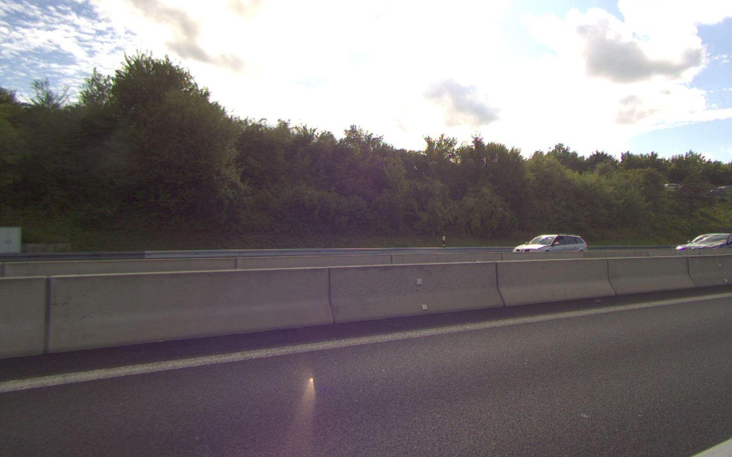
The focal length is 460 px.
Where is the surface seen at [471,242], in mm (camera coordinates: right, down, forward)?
(7943, 987, 35015)

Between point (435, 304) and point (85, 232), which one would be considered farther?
point (85, 232)

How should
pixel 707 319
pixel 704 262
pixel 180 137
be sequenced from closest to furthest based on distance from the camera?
pixel 707 319 → pixel 704 262 → pixel 180 137

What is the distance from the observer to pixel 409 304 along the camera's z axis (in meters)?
7.59

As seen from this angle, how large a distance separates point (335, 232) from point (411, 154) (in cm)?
1253

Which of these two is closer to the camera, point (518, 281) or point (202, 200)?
point (518, 281)

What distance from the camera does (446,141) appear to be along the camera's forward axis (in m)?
42.7

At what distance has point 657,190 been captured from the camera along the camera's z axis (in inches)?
2194

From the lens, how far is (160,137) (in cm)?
2436

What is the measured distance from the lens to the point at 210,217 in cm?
2662

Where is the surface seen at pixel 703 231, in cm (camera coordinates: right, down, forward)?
(3799, 26, 5269)

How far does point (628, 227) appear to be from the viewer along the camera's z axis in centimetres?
4893

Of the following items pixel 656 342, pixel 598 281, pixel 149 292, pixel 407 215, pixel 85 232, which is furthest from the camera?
pixel 407 215

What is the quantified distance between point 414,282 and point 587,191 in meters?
45.0

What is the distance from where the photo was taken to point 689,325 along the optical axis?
7.14 metres

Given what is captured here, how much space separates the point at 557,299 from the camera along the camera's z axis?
9.32 m

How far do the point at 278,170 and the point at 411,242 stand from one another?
10334mm

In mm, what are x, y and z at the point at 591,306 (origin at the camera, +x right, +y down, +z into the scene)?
(4148, 1377, 8567)

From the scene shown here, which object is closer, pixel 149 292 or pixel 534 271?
pixel 149 292

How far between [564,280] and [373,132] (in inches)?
1189

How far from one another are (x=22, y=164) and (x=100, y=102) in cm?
532

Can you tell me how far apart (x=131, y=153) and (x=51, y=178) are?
440 cm

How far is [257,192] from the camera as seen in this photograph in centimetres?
2964
